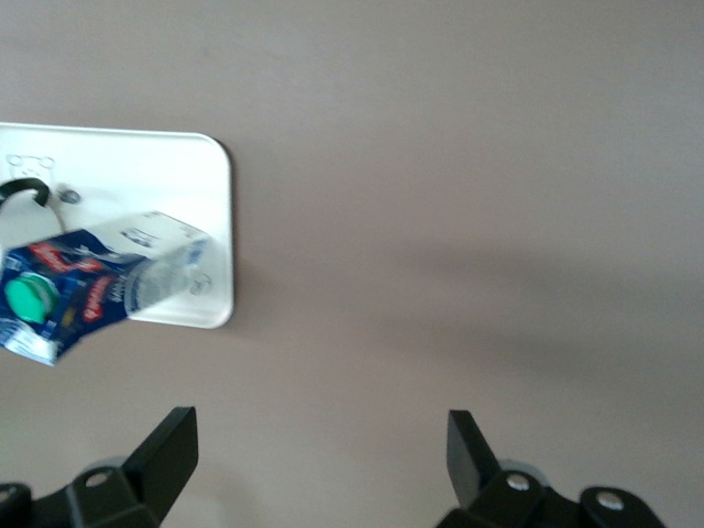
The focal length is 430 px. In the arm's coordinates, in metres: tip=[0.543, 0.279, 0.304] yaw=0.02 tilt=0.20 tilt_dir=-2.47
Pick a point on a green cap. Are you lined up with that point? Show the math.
Green cap: pixel (30, 294)
Spot straight below the gripper: (386, 255)
Gap right in the picture: about -0.234 m
Gap up in the picture: about 0.012 m (measured in the arm's xy plane; from this camera angle, the point appears below the landing spot)
Picture right, in the arm's axes = (cos(yaw), sin(yaw)) = (cos(0.02), sin(0.02)) = (1.000, 0.020)
Picture up, in the arm's axes = (-sin(yaw), cos(yaw)) = (-0.020, 1.000)
Move = gap right * picture right + gap up * picture up = -0.234 * (1.000, 0.020) + 0.012 * (-0.020, 1.000) = (-0.234, 0.007) m
Goal = tip + move = (0.543, 0.279) + (-0.234, 0.007) = (0.309, 0.286) m
Distance to move = sqrt((-0.234)^2 + 0.007^2) = 0.234 m
Lined up (within 0.02 m)? 0.234 >= 0.02, so no
